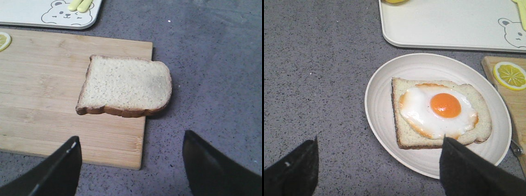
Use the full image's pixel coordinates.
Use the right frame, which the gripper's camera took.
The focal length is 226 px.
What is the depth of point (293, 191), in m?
0.082
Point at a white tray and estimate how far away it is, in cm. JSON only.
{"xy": [447, 23], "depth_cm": 45.5}
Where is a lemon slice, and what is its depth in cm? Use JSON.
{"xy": [510, 75], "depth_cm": 36.6}
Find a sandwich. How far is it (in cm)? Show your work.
Location: (440, 113)
Endpoints: (394, 113), (488, 109)
Size in pixels = sqrt((488 - 394)^2 + (113 - 109)^2) = 94 px
True size ≈ 13.5 cm
Depth = focal length * true size / size in pixels = 226 * 13.5 / 94 = 32.5 cm
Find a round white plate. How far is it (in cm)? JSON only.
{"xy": [383, 98], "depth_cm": 32.8}
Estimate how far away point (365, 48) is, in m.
0.389
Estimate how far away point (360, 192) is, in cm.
25.6
